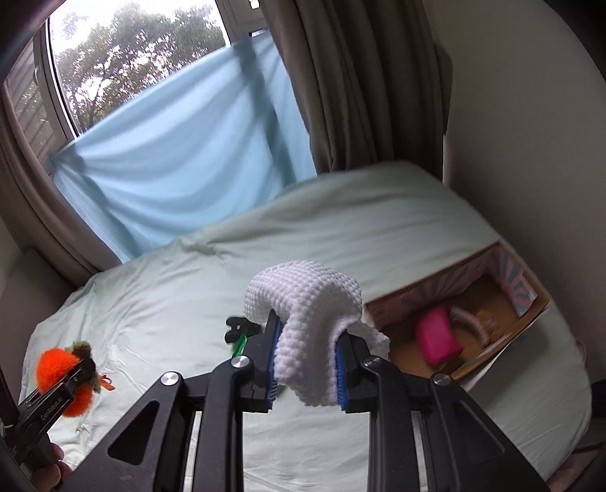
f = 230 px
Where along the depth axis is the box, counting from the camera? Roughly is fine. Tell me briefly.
Approximately 38 centimetres.
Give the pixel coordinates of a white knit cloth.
(306,322)
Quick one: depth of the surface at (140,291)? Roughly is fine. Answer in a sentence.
That's 67 centimetres.
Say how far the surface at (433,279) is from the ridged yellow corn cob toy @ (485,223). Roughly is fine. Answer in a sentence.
I don't see any ridged yellow corn cob toy in this image.
